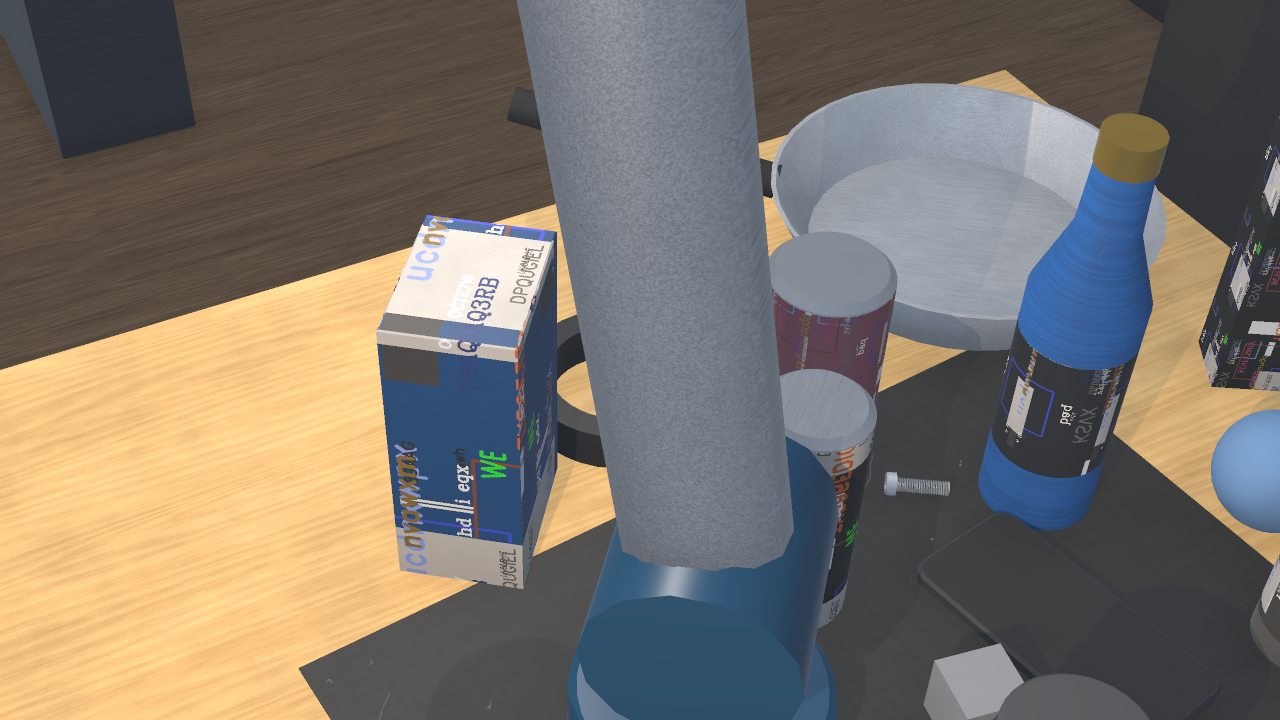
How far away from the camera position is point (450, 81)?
8.036ft

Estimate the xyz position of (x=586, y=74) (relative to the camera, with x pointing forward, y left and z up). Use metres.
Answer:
(0.500, 0.016, 0.086)

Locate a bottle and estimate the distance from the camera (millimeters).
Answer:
(1077, 339), 777 millimeters

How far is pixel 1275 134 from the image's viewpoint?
874 millimetres

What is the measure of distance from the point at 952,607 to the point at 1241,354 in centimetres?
25.2

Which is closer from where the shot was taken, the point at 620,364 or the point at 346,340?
the point at 620,364

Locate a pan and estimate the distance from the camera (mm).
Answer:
(937, 196), 1073 mm

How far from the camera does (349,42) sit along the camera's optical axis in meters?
2.52

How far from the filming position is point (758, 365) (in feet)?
1.94

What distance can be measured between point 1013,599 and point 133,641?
43.1 cm

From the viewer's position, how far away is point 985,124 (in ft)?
3.60

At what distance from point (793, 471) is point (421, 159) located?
1.69 meters

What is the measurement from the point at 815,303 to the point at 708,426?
0.758ft

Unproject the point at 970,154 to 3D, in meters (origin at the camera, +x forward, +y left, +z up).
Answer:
(1.103, -0.221, 0.137)

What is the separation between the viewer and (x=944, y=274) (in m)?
1.01

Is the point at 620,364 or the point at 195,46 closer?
the point at 620,364

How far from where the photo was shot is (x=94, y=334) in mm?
2013

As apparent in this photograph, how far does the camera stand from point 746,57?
0.52m

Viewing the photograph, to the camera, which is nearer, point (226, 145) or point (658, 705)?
point (658, 705)
